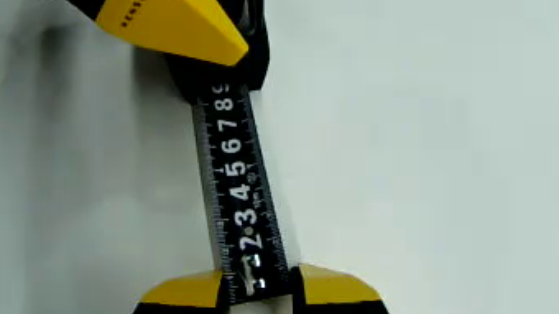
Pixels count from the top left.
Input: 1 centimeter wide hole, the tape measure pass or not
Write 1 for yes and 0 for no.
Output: 0
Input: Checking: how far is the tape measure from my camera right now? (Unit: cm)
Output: 12.4
